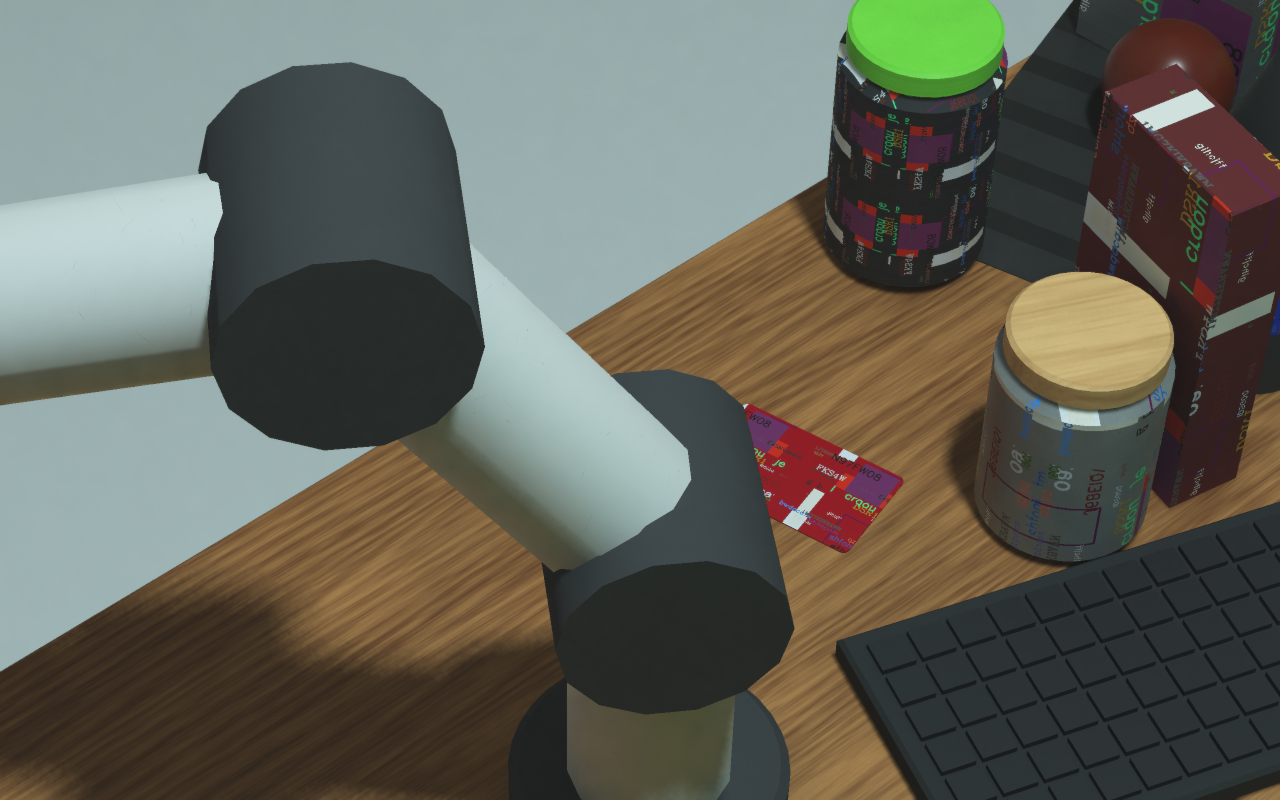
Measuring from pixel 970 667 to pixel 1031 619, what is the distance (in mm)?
37

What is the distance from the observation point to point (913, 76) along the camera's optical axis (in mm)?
1385

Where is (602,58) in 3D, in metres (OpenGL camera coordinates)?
(-0.035, 0.315, -2.826)

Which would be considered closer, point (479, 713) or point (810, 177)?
point (479, 713)

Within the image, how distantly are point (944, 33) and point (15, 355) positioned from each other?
0.54 metres

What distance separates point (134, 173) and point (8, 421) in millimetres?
308

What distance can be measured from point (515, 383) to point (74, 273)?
15.1cm

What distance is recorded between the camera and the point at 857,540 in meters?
1.38

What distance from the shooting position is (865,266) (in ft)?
4.84

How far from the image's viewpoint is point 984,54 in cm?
139.4

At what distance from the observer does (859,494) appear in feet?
4.57

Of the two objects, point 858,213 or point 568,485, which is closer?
point 568,485

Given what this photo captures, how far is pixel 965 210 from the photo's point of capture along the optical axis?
1.45 metres

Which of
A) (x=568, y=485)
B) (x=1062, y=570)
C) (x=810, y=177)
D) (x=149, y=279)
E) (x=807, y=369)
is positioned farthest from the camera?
(x=810, y=177)

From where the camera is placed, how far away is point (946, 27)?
55.38 inches

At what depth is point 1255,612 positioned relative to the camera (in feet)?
4.36

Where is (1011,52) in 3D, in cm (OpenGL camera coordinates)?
(34.4, 32.2, -284.3)
